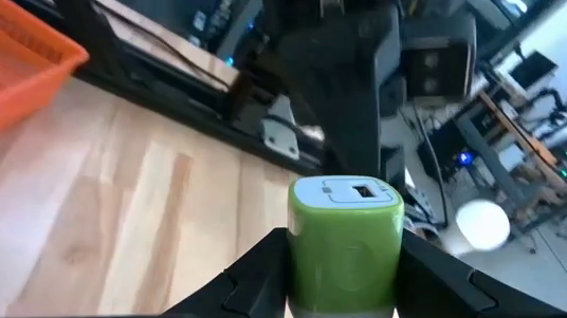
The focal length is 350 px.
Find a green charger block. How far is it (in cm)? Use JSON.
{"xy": [345, 248], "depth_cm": 8.2}
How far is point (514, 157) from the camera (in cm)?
312.1
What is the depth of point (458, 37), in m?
0.201
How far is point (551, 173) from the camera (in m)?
2.821
